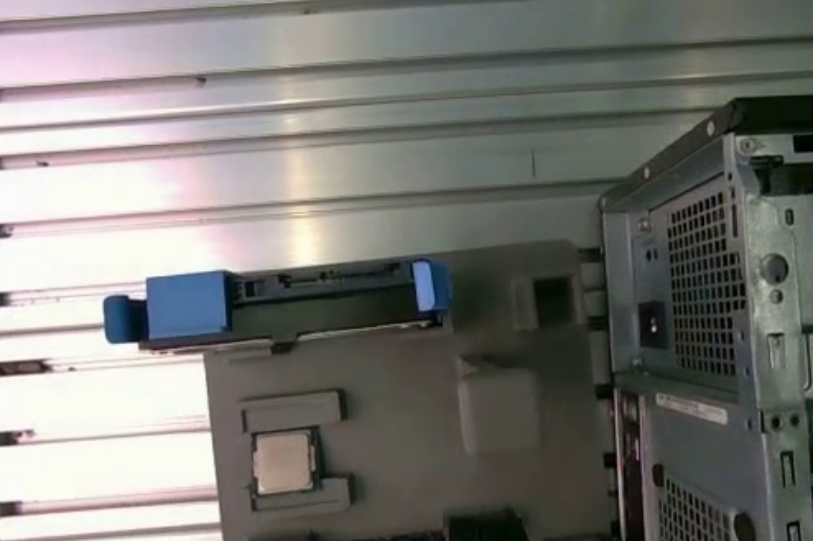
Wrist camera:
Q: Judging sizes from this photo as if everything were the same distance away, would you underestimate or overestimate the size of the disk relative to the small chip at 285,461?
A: overestimate
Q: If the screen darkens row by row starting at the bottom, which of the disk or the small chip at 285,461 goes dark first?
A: the small chip
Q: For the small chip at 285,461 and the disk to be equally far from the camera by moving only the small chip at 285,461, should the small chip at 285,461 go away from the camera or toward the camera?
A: toward the camera
